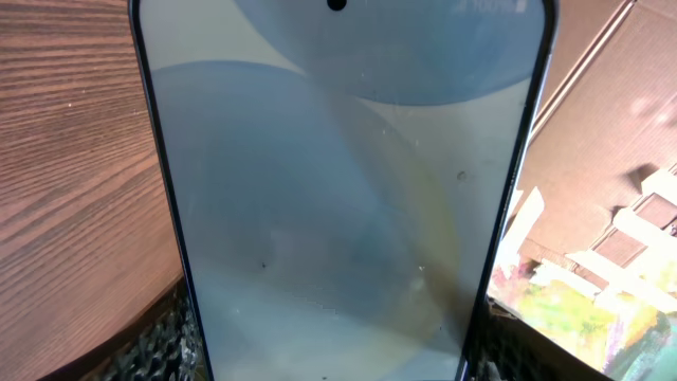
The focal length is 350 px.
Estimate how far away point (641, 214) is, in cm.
83.7
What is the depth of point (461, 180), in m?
0.070
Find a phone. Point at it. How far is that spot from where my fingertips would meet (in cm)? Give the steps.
Where the fingertips would meet: pixel (336, 312), depth ≈ 9.5 cm
Phone: pixel (342, 109), depth ≈ 6.5 cm
Ahead = object depth − fingertip depth = 6.5 − 9.5 = -3.0 cm
Right of the fingertips ≈ 0.1 cm
Down from the fingertips ≈ -4.9 cm
Distance = √(ahead² + right² + down²) = √((-3.0)² + 0.1² + (-4.9)²) = 5.7 cm
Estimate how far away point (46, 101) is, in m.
0.150
